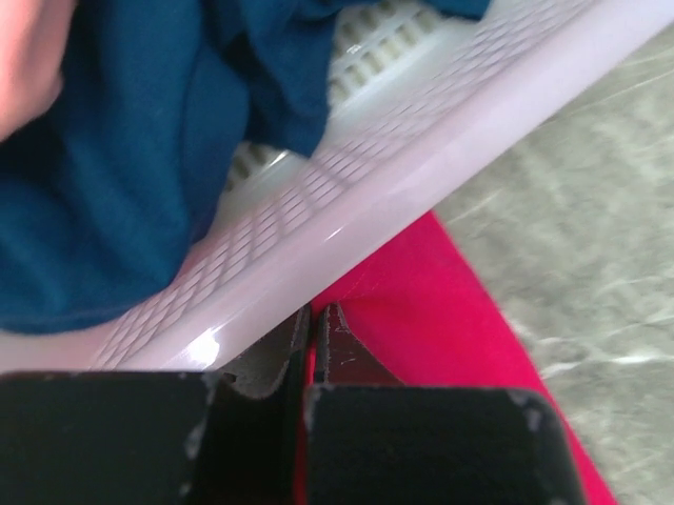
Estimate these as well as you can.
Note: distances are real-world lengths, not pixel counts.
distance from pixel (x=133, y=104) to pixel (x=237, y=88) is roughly 3.2cm
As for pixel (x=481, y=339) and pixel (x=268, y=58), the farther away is pixel (x=481, y=339).
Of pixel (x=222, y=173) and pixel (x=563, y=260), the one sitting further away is pixel (x=563, y=260).
